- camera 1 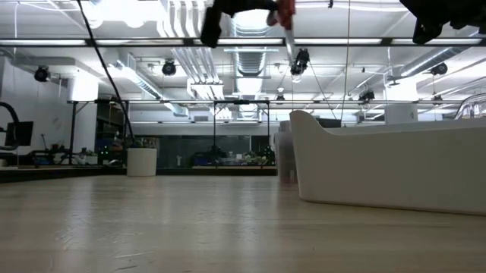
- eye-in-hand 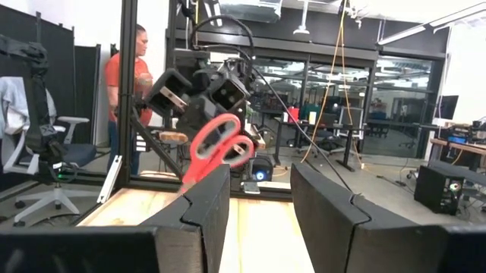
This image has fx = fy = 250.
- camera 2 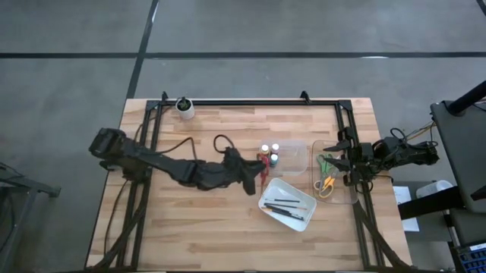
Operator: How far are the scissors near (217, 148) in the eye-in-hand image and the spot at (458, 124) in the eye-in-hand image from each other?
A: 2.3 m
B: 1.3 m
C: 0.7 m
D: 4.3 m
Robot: D
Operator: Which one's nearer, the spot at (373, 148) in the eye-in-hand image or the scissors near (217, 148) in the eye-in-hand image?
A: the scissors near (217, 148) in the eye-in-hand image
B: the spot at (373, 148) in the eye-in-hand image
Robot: A
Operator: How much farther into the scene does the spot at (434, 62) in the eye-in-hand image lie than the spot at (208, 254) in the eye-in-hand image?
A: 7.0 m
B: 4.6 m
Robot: B
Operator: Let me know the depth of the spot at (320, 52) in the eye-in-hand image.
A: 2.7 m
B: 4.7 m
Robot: B
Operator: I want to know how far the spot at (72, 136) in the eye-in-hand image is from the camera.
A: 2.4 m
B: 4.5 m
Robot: A
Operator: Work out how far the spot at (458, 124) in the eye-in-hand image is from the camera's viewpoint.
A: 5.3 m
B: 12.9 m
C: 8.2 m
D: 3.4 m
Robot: D
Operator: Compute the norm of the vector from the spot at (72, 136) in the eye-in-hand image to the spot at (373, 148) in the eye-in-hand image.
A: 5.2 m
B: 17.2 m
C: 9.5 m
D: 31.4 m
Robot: A
